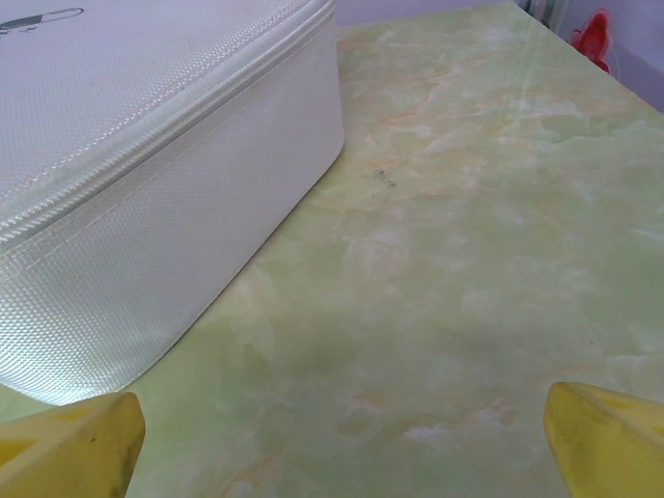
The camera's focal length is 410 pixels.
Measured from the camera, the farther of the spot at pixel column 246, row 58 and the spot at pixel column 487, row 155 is the spot at pixel column 487, row 155.
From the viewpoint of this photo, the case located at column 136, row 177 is 13 centimeters away.
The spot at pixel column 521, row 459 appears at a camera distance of 14 centimeters.
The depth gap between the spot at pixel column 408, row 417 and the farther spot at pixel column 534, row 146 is 9 centimeters.
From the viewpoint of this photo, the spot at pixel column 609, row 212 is 21 centimeters away.
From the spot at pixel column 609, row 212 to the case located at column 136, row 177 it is 22 centimeters.
